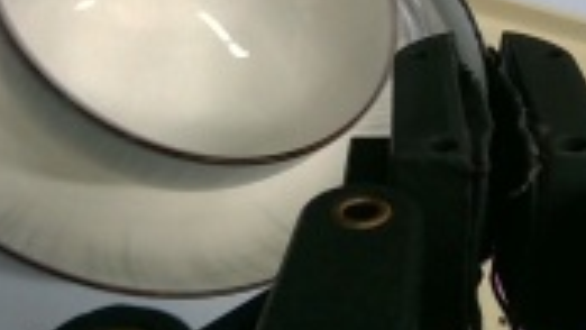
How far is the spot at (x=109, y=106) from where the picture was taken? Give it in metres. approx. 0.236 metres
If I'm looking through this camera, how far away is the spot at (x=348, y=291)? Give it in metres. approx. 0.062 metres
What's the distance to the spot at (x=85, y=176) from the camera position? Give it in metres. approx. 0.218 metres
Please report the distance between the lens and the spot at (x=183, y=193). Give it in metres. approx. 0.230 metres
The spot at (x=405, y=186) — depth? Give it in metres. approx. 0.079 metres
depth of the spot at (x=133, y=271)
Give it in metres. approx. 0.207 metres
